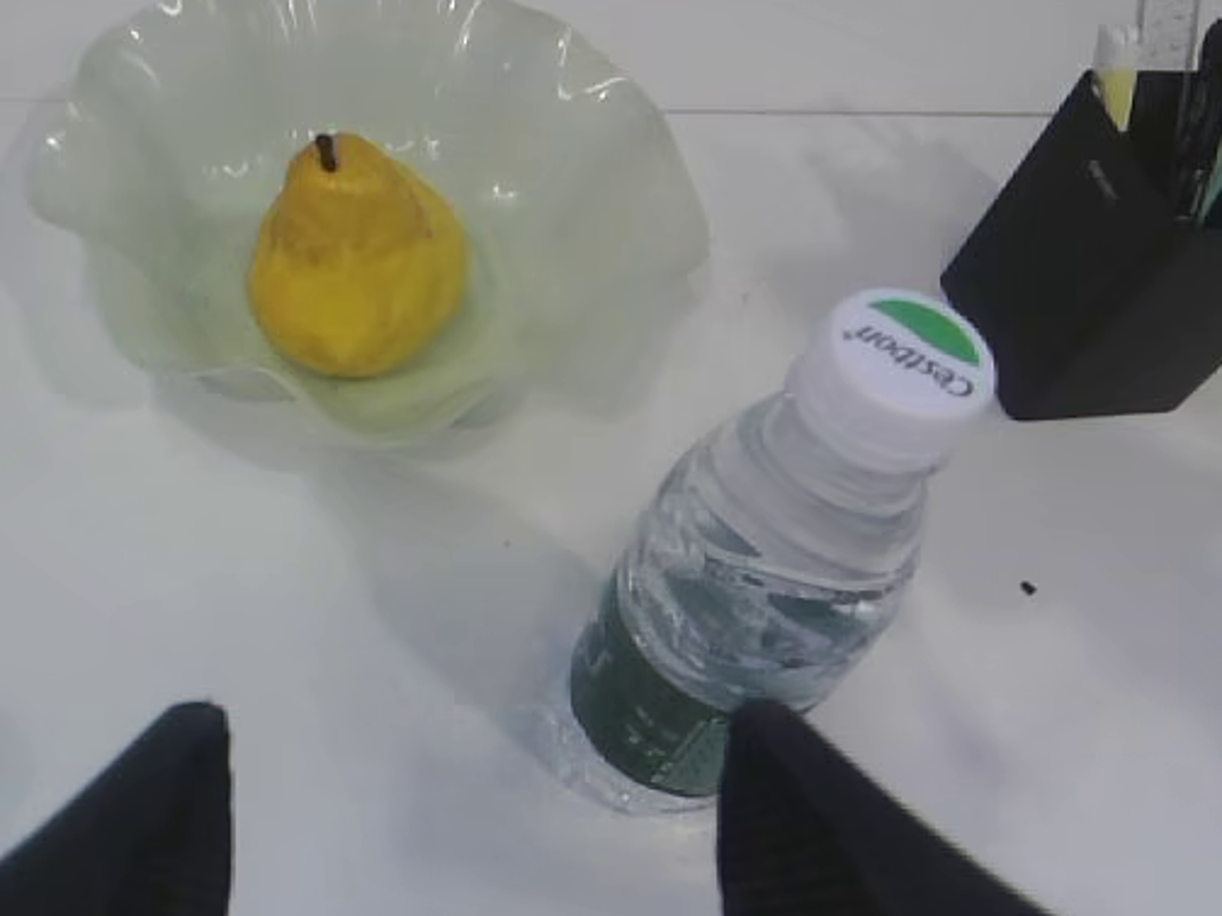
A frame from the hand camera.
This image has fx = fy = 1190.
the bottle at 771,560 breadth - 5.5 centimetres
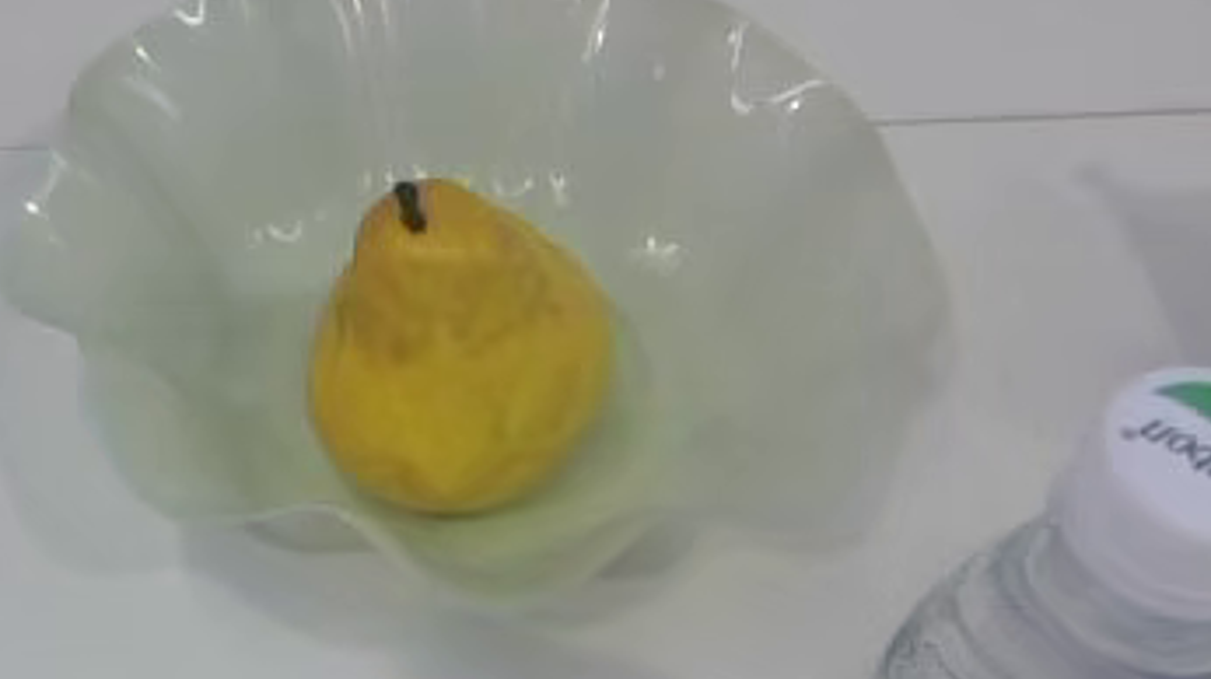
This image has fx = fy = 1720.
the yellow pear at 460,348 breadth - 7.0 centimetres
